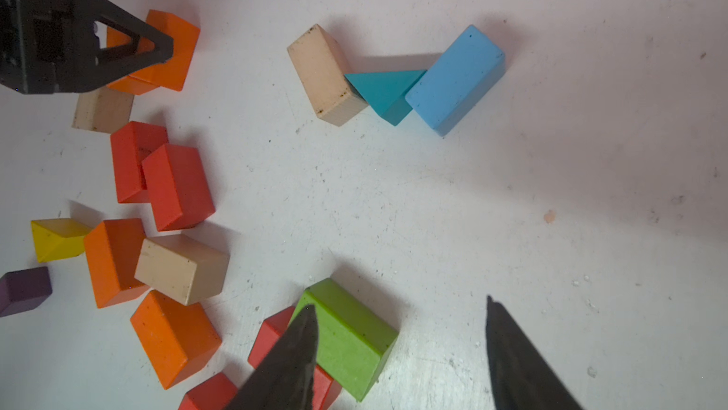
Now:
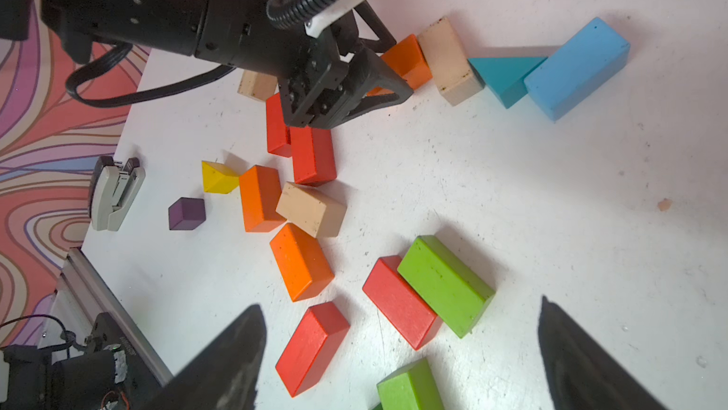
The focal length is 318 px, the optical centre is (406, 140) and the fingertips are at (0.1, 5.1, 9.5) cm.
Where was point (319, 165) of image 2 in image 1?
[189, 210]
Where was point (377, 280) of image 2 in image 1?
[264, 347]
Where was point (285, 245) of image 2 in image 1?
[149, 320]
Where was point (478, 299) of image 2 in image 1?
[374, 353]
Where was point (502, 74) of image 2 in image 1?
[382, 91]
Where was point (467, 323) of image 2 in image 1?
[366, 383]
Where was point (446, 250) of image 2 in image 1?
[344, 293]
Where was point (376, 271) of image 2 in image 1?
[262, 335]
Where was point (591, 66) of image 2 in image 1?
[469, 80]
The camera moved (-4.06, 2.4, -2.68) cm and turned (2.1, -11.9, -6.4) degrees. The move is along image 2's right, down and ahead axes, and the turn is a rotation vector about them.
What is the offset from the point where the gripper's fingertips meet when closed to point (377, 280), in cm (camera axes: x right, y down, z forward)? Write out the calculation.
Same point in image 1: (264, 347)
Lens distortion: small
Without the rotation = (264, 347) rotated by (-2.1, 11.9, 6.4) degrees = (314, 335)
Parallax in x = 314 - 377 = -63 px
Pixels from centre = 314 - 406 = -92 px
Depth = (focal length * move right - pixels from centre * move ahead) / parallax = (318 * (-4.06) - (-92) * (-2.68)) / (-63) = (-1291.08 - 246.56) / (-63) = -1537.64 / (-63) = 24.4 cm
Right of the camera ~ -2.2 cm
Down from the camera ~ 10.1 cm
Offset = (right, down, depth) - fingertips = (-2.2, 10.1, 24.4) - (0.1, 5.1, 9.5) = (-2.3, 5.0, 14.9) cm
Between the fingers? no
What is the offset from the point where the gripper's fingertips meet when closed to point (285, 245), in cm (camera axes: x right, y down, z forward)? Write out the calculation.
Same point in image 1: (149, 320)
Lens distortion: small
Without the rotation = (149, 320) rotated by (-2.1, 11.9, 6.4) degrees = (224, 287)
Parallax in x = 224 - 285 = -61 px
Pixels from centre = 224 - 406 = -182 px
Depth = (focal length * move right - pixels from centre * move ahead) / parallax = (318 * (-4.06) - (-182) * (-2.68)) / (-61) = (-1291.08 - 487.76) / (-61) = -1778.84 / (-61) = 29.2 cm
Right of the camera ~ -11.1 cm
Down from the camera ~ 9.0 cm
Offset = (right, down, depth) - fingertips = (-11.1, 9.0, 29.2) - (0.1, 5.1, 9.5) = (-11.2, 3.9, 19.7) cm
Between the fingers? no
